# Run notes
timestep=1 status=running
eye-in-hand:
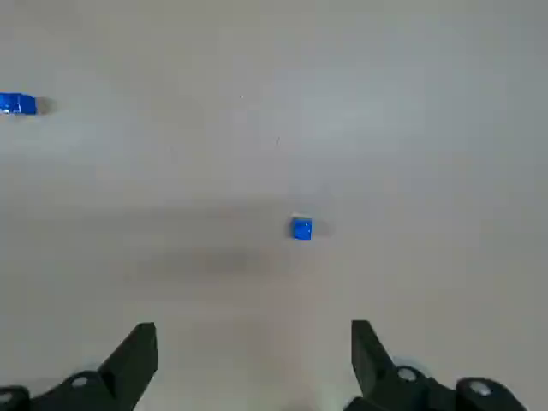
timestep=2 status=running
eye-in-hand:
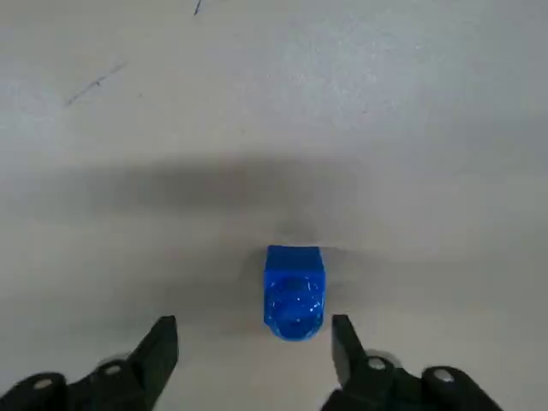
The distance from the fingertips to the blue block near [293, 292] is 2 cm.
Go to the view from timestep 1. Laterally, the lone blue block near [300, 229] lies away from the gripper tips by 5 cm to the right.
